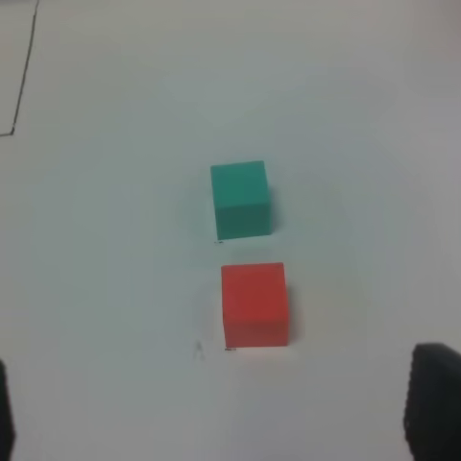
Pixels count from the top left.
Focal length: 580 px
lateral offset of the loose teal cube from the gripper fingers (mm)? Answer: I'd say 37 mm to the right.
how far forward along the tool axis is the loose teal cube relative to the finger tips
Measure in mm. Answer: 274 mm from the fingertips.
